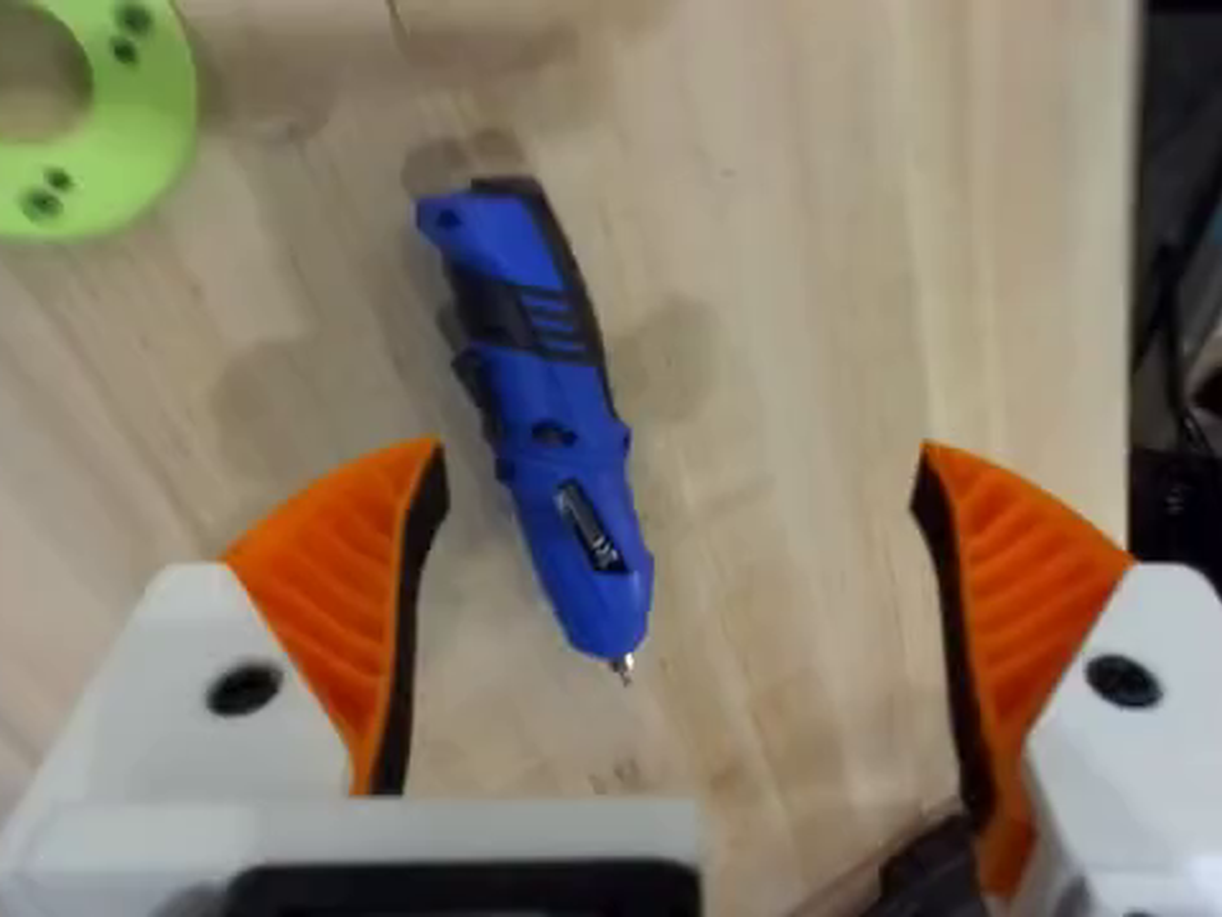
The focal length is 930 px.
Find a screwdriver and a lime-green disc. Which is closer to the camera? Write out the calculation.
Screwdriver: at (540, 431), depth ~ 34.0 cm
Lime-green disc: at (19, 103), depth ~ 26.6 cm
Depths: 26.6 < 34.0
Closer to the camera: lime-green disc
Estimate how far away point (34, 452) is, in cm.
30.8
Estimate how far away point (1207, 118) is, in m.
1.726
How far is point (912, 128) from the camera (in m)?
0.411
